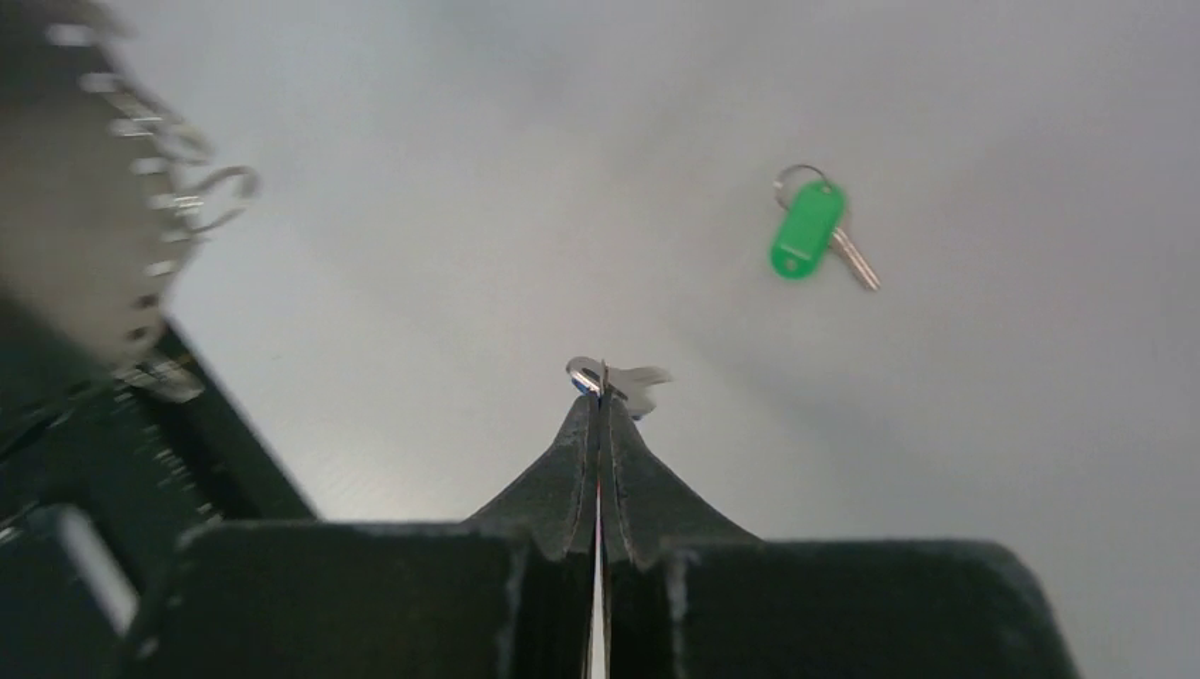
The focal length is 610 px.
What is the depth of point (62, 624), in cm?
26.8
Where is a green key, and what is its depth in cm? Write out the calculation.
Position in the image: (818, 204)
Opposite edges: (785, 278), (828, 182)
Span in pixels = sqrt((828 - 785)^2 + (278 - 182)^2) = 105 px
Physical span ≈ 4.9 cm
Distance = focal length * physical span / span in pixels = 610 * 4.9 / 105 = 28.5 cm
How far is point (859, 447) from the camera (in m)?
0.26
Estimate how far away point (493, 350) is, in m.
0.28
